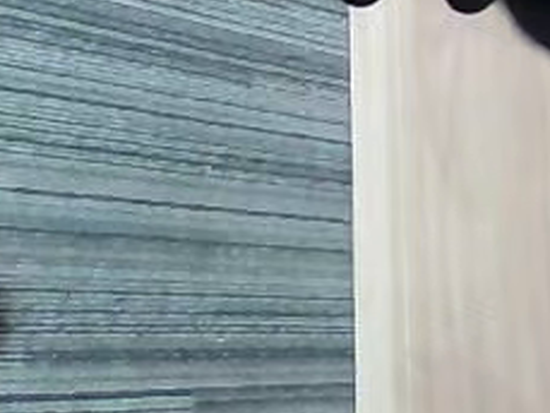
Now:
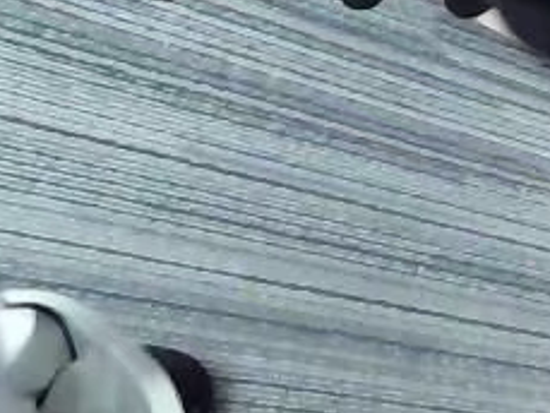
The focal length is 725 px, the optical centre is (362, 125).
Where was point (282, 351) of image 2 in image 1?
[60, 258]
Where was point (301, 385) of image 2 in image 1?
[83, 287]
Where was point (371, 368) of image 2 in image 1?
[157, 265]
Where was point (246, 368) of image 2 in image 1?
[20, 277]
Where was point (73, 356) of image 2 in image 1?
moved
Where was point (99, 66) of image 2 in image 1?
out of view
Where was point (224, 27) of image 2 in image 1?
out of view
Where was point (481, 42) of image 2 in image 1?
out of view
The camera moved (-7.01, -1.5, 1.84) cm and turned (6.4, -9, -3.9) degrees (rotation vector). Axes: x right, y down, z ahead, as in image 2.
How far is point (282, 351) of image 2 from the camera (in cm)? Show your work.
Same point in image 1: (60, 258)
Lens distortion: small
Without the rotation = (60, 258) rotated by (-6.4, 9, 3.9) degrees = (170, 318)
Shift in x = 170 - 282 = -112 px
Pixels from centre = 170 - 362 = -192 px
Depth = (focal length × move right - pixels from centre × move ahead) / shift = (725 × (-7.01) - (-192) × 1.84) / (-112) = (-5082.25 - (-353.28)) / (-112) = -4728.97 / (-112) = 42.2 cm
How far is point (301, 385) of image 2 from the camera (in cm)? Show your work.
Same point in image 1: (83, 287)
Lens distortion: small
Without the rotation = (83, 287) rotated by (-6.4, 9, 3.9) degrees = (188, 349)
Shift in x = 188 - 301 = -113 px
Pixels from centre = 188 - 362 = -174 px
Depth = (focal length × move right - pixels from centre × move ahead) / shift = (725 × (-7.01) - (-174) × 1.84) / (-113) = (-5082.25 - (-320.16)) / (-113) = -4762.09 / (-113) = 42.1 cm
